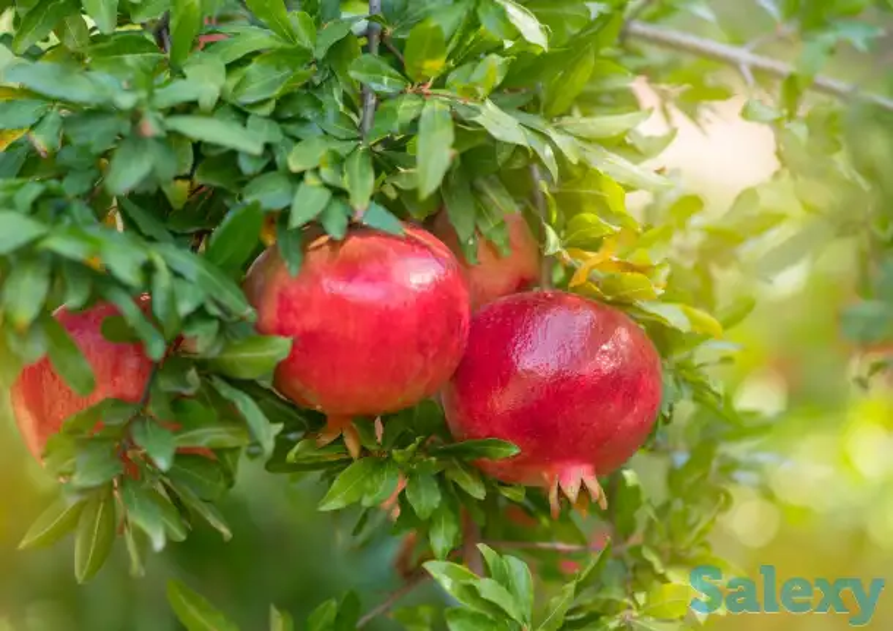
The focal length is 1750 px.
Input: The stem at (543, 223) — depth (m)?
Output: 0.787 m
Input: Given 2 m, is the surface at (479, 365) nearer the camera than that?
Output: yes
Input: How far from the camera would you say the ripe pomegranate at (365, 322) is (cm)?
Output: 70.3 cm
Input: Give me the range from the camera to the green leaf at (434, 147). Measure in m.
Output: 0.692 m
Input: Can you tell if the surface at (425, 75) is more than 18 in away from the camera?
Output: yes
